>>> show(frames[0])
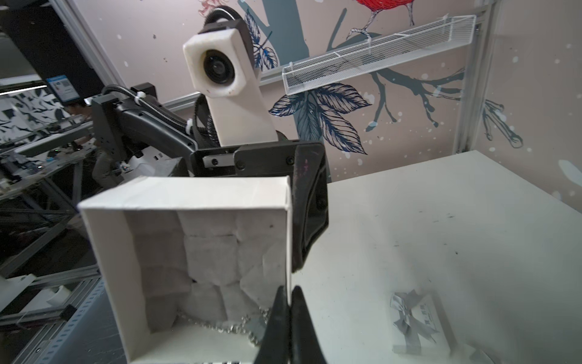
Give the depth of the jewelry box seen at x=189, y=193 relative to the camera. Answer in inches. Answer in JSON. {"estimate_in": 3.3}
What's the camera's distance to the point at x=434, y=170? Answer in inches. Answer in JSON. {"estimate_in": 24.7}
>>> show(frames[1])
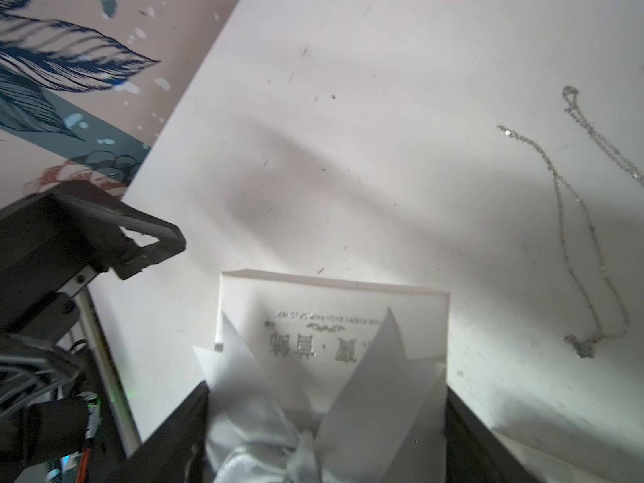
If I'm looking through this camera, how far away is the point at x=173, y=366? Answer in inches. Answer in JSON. {"estimate_in": 13.1}
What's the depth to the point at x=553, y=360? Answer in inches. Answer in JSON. {"estimate_in": 6.8}
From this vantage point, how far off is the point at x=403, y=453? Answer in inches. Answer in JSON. {"estimate_in": 3.0}
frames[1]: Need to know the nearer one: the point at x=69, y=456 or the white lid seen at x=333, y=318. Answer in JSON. {"estimate": "white lid seen at x=333, y=318"}
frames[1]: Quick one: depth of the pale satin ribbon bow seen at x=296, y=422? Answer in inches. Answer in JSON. {"estimate_in": 3.2}
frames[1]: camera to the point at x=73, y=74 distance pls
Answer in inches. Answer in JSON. {"estimate_in": 16.9}
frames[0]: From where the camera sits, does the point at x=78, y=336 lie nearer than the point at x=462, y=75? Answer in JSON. {"estimate": true}
